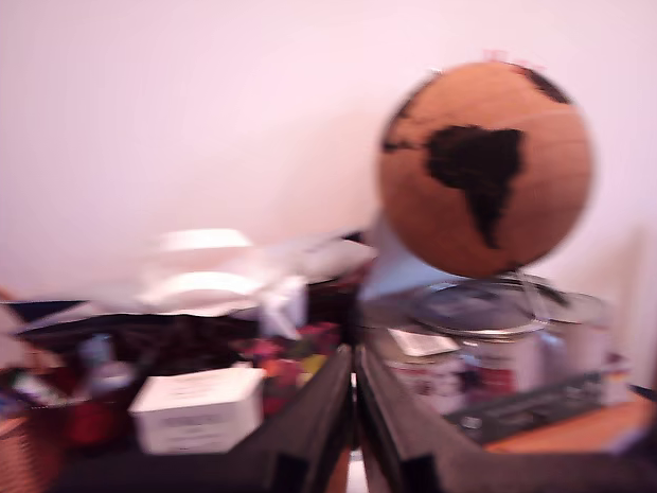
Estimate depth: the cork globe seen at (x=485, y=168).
46.7cm

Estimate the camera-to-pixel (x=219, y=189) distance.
68.0cm

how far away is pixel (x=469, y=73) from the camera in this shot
48.7cm

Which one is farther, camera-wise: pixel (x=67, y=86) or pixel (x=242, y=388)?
pixel (x=67, y=86)

